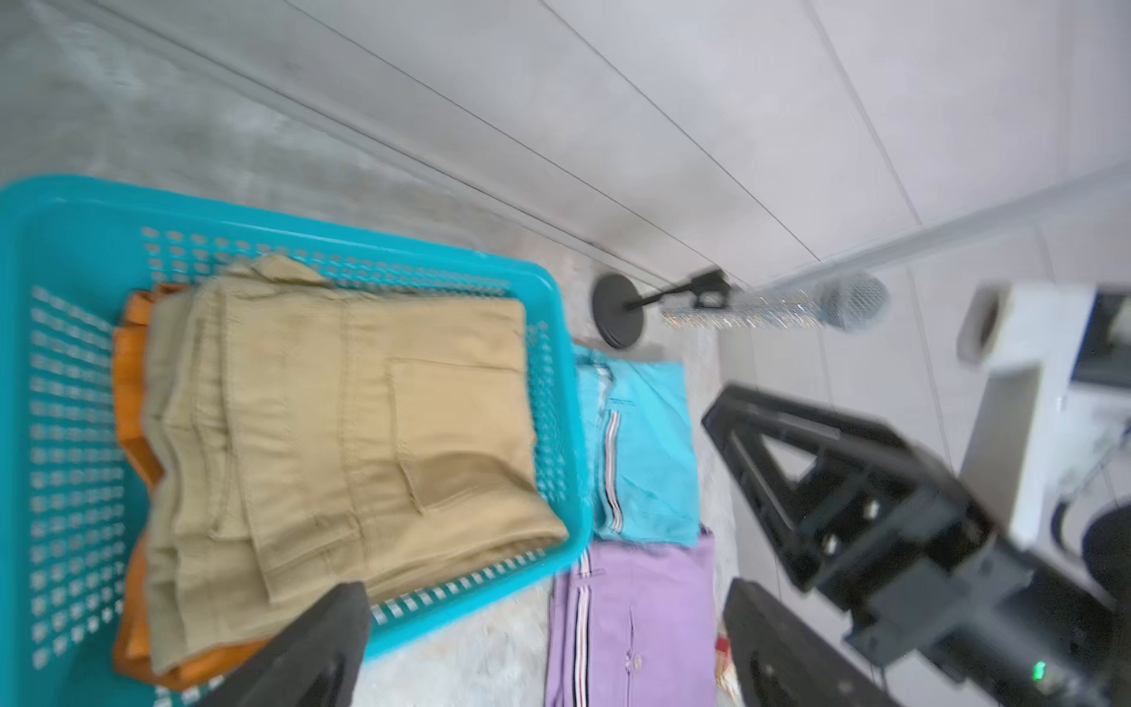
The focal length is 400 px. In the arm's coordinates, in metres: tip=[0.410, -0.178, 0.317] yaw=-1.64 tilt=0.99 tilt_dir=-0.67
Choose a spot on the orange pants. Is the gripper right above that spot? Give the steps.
Orange pants: at (128, 368)
Going straight down, the gripper lands at: (343, 526)
Error right in the image ≈ -0.116 m
Error up in the image ≈ 0.087 m
Image right, in the arm's axes = (cos(yaw), sin(yaw)) = (cos(-1.64), sin(-1.64)) = (-0.069, -0.998)
Image up, in the arm's axes = (-sin(yaw), cos(yaw)) = (0.998, -0.069)
Move = error right * image right + error up * image up = -0.116 * (-0.069, -0.998) + 0.087 * (0.998, -0.069) = (0.095, 0.110) m
Goal = tip + move = (0.410, -0.178) + (0.095, 0.110) = (0.505, -0.068) m
Length of the move = sqrt(0.095^2 + 0.110^2) = 0.145 m
Lined up (within 0.02 m)? 0.145 >= 0.02, so no
